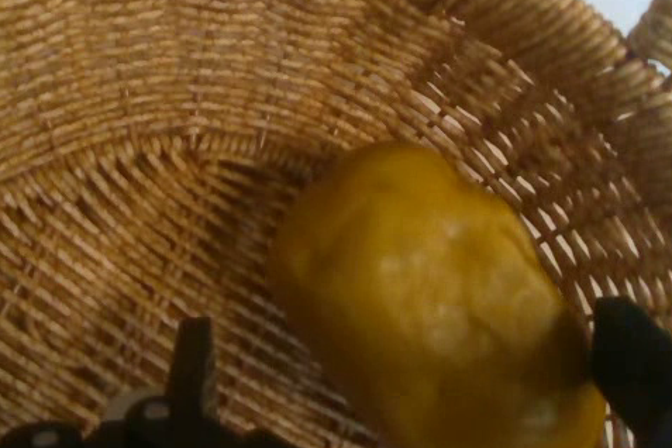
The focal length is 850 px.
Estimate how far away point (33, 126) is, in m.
0.221
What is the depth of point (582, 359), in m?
0.186
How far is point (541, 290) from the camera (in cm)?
18.8
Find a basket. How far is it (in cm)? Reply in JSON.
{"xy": [30, 137], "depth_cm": 22.1}
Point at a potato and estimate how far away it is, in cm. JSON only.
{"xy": [431, 306], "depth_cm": 18.3}
